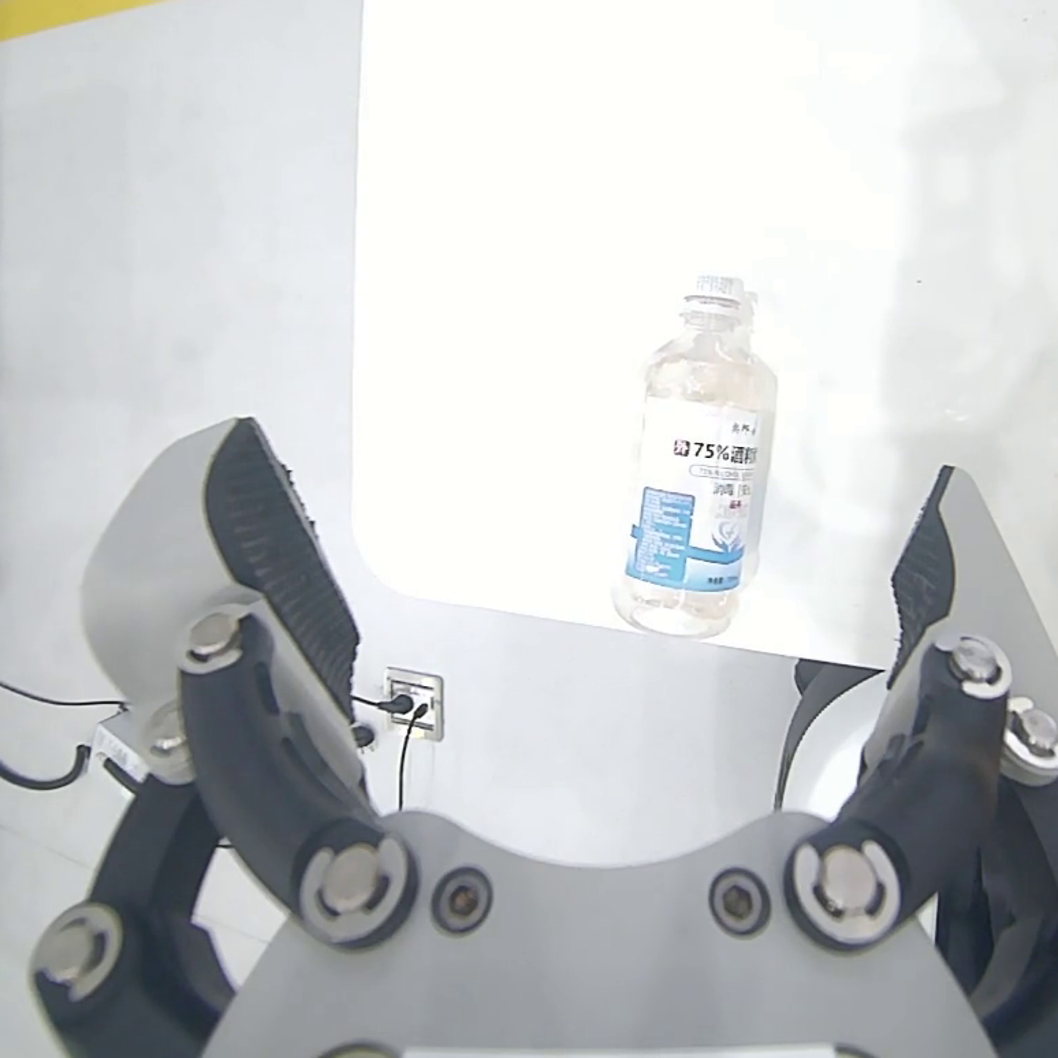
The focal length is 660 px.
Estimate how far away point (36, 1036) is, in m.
1.494
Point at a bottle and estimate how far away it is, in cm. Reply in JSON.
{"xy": [707, 387], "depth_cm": 31.2}
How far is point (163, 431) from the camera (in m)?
1.234
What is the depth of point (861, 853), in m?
0.062
